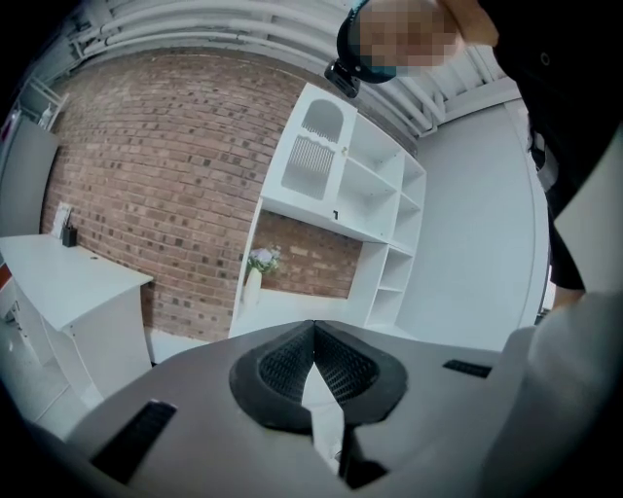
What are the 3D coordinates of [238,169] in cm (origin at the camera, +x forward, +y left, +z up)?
(73.0, 42.5, 44.5)

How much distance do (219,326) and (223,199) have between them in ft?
2.518

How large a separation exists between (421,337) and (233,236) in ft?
5.169

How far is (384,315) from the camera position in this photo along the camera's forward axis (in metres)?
0.951

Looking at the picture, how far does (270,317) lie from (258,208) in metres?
0.510

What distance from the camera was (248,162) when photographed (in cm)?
74.6

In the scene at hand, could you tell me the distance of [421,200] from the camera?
88.9 cm

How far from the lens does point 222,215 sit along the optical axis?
2.391 feet

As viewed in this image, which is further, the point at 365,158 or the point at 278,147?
the point at 365,158

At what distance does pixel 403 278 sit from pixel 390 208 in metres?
0.486

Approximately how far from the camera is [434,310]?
2.975ft

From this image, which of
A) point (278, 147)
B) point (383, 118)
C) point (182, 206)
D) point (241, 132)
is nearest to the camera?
point (278, 147)

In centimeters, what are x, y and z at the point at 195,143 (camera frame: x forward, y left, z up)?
(60.9, 68.2, 60.6)

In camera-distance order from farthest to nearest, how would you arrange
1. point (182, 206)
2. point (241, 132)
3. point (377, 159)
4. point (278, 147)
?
point (377, 159) > point (241, 132) > point (182, 206) > point (278, 147)

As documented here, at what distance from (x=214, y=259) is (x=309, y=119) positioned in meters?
0.857

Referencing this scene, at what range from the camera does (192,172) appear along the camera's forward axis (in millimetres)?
633

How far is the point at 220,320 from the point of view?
2.511 feet

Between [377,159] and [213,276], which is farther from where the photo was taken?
[377,159]

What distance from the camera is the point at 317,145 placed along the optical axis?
557 mm

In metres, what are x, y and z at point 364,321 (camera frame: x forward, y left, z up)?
(0.785, -0.308, -0.440)

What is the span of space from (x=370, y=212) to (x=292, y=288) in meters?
0.729

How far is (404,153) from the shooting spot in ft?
2.560
